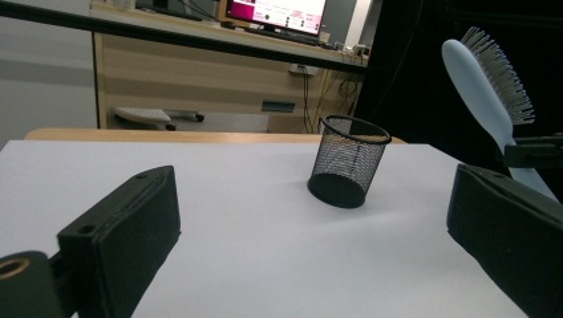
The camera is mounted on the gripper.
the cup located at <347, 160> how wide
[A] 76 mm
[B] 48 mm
[A]
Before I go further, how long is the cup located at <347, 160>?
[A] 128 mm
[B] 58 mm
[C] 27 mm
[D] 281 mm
[A]
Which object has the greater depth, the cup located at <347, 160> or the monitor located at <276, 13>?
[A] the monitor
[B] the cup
[A]
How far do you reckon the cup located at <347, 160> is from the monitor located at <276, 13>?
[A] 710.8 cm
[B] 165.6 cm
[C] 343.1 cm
[B]
